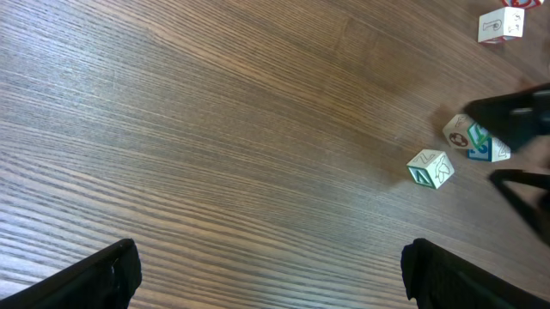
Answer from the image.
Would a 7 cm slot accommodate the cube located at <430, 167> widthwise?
Yes.
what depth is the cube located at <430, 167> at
About 28.9 cm.
